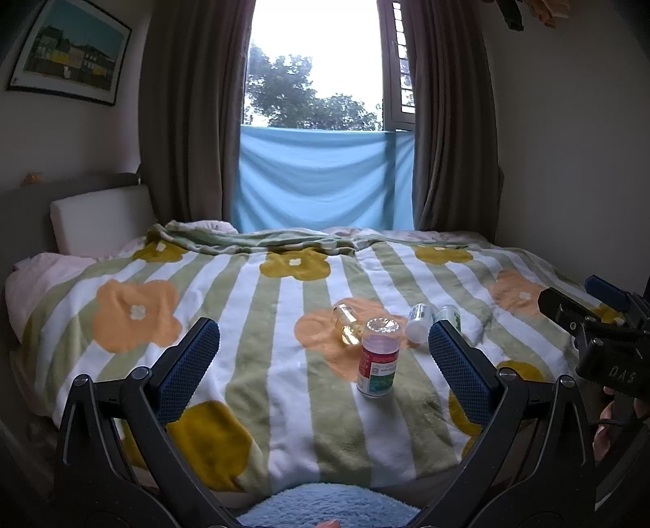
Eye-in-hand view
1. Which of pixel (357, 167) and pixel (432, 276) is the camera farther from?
Pixel (357, 167)
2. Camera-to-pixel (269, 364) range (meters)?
0.43 meters
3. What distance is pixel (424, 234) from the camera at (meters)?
1.25 meters
